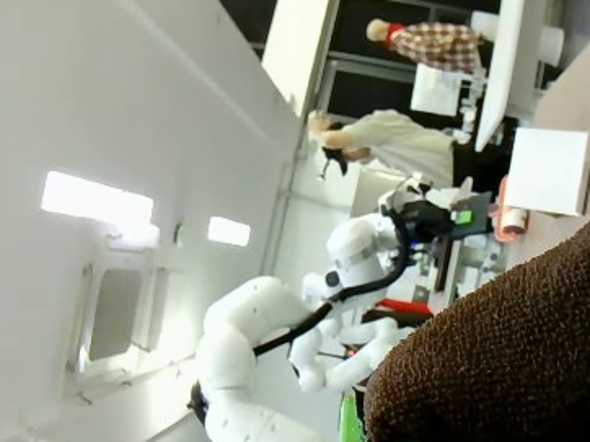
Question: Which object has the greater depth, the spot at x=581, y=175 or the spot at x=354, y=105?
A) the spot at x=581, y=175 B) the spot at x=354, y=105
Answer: B

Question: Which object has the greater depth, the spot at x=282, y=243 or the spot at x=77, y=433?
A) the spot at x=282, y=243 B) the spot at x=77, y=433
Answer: A

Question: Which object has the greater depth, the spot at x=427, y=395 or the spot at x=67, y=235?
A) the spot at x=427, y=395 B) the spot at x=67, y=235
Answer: B

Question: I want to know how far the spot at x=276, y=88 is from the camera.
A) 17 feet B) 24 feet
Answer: A

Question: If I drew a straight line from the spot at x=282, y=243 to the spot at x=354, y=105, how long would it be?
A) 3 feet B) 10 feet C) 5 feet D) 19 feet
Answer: C

